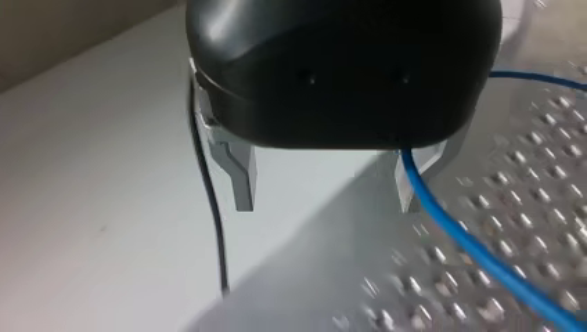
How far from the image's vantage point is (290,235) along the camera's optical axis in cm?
20.9

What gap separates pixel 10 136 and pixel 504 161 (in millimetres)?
351

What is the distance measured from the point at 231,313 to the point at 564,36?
299 mm

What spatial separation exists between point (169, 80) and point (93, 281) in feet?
0.639

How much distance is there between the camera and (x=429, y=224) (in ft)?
0.661

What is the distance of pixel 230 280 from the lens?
20.3 centimetres

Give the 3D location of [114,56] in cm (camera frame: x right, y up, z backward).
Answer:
(-17.7, 11.9, -40.7)

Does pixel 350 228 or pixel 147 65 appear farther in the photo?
pixel 147 65

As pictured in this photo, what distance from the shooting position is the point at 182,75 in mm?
360

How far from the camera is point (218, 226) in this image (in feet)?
0.758

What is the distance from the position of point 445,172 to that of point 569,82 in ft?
0.379

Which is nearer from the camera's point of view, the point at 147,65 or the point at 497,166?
the point at 497,166

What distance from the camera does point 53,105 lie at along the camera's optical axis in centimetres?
35.3

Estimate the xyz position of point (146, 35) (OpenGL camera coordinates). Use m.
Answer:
(-0.156, 0.148, -0.433)

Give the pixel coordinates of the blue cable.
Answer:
(457, 234)

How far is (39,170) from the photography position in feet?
0.952

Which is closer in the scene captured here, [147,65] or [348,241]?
[348,241]

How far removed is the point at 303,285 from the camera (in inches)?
7.39
